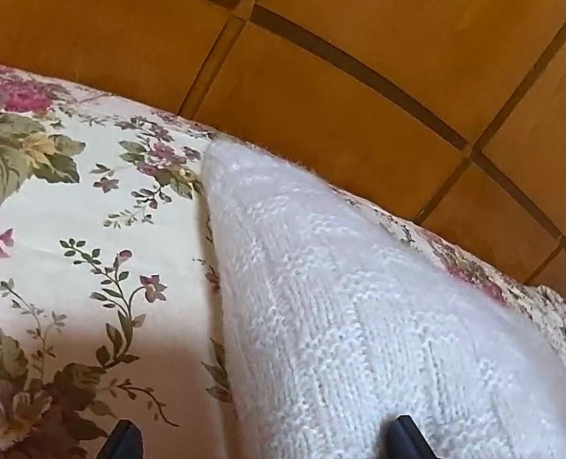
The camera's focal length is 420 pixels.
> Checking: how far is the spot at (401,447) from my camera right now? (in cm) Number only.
9.5
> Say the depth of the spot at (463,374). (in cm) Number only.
12.8
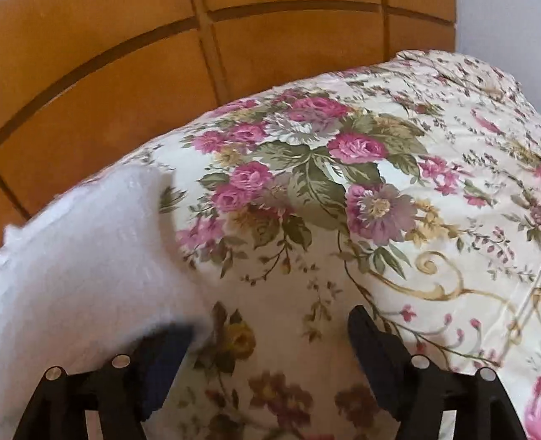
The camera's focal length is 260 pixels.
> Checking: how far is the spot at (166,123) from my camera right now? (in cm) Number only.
35.6
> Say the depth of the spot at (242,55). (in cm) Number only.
34.4
